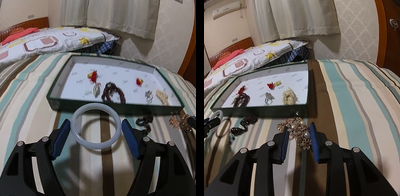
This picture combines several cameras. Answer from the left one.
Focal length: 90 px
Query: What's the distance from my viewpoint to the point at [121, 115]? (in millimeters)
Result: 177 millimeters
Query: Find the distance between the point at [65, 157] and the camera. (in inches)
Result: 4 inches
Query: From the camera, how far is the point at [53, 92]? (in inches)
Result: 7 inches
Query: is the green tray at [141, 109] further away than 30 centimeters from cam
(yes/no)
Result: no
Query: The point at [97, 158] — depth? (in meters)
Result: 0.12 meters
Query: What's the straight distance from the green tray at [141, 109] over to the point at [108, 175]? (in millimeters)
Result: 132 millimeters
